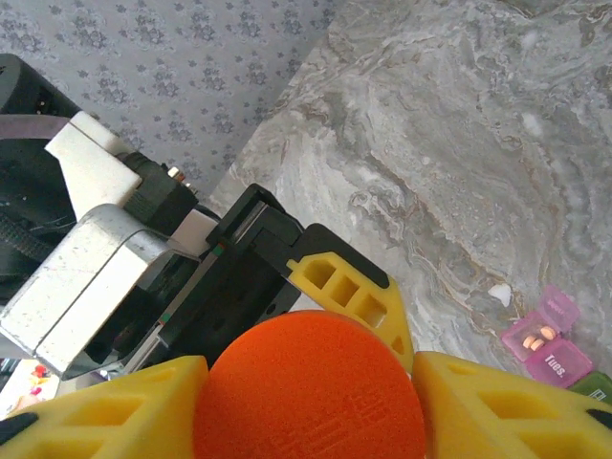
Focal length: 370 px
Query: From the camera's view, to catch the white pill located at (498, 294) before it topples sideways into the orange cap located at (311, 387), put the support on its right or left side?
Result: Left
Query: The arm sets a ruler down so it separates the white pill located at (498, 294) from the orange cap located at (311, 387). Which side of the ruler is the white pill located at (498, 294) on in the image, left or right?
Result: Right
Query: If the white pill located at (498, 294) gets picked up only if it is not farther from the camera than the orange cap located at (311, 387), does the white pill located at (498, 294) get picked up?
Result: No
